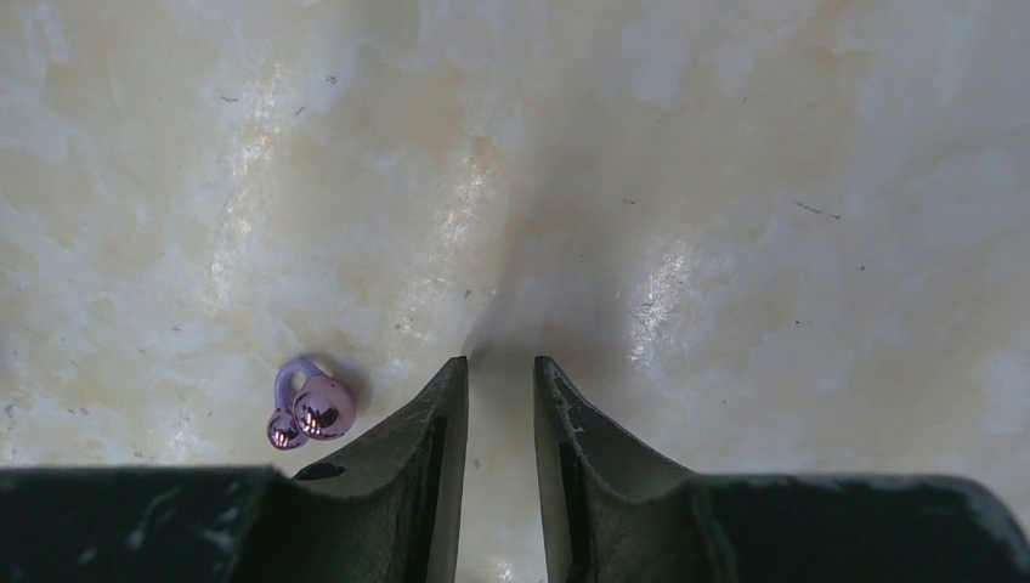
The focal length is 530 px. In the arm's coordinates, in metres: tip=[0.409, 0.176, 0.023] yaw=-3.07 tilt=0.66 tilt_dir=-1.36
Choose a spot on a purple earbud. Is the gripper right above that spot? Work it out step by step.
Purple earbud: pixel (312, 415)
Where the gripper would land: (502, 363)
Gap right in the picture ≈ -0.052 m
Gap up in the picture ≈ -0.014 m
Picture right, in the arm's axes = (cos(yaw), sin(yaw)) = (cos(-3.07), sin(-3.07)) = (-0.997, -0.072)
Picture up, in the arm's axes = (-sin(yaw), cos(yaw)) = (0.072, -0.997)
Move = gap right × picture right + gap up × picture up = -0.052 × (-0.997, -0.072) + (-0.014) × (0.072, -0.997) = (0.051, 0.018) m
Goal = tip + move = (0.409, 0.176) + (0.051, 0.018) = (0.460, 0.194) m
Distance to move = √(0.051² + 0.018²) = 0.054 m
Lined up (within 0.02 m)? 0.054 ≥ 0.02, so no
